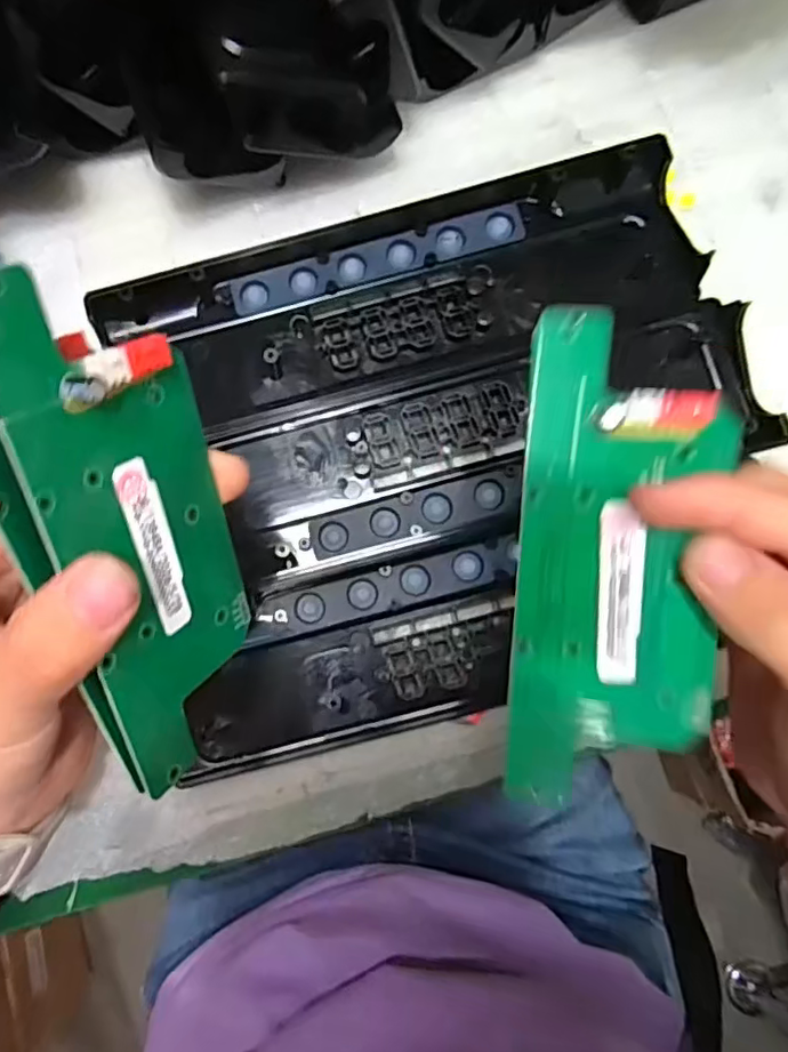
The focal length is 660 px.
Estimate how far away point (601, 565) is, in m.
0.177
